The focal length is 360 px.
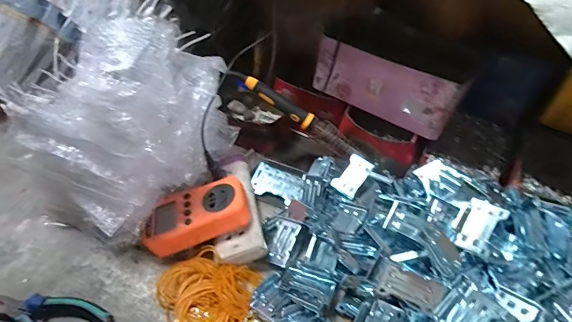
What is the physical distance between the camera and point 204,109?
46.0 centimetres

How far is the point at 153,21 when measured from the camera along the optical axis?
432 mm

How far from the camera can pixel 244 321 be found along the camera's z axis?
379 mm

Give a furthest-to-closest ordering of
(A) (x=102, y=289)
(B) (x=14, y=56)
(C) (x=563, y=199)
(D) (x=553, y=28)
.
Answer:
(B) (x=14, y=56) > (C) (x=563, y=199) > (A) (x=102, y=289) > (D) (x=553, y=28)

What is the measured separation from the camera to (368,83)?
0.531 meters

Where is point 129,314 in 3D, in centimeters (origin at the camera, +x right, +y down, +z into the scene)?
(-16.7, 16.5, 37.7)

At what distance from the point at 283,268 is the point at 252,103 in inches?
12.27

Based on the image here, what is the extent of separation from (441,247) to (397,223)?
0.161ft

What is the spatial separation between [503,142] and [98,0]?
27.73 inches

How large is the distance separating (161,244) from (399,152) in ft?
1.155

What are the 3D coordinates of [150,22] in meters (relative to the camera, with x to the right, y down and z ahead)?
(-0.160, -0.162, 0.426)

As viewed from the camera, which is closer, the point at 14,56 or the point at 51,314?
the point at 51,314

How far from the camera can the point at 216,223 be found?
416 mm

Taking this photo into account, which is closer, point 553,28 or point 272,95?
point 553,28

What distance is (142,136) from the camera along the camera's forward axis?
1.217ft

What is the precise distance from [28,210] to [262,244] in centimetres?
31.4

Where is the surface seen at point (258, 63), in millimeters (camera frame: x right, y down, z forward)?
(-50, -173, 649)

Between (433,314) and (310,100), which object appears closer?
(433,314)

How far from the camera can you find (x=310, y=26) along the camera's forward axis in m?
0.660

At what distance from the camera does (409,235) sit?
391 mm

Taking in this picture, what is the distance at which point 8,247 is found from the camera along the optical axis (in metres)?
0.422

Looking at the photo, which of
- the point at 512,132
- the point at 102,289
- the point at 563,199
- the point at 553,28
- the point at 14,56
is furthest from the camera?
the point at 512,132

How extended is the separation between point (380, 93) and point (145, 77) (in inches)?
12.77
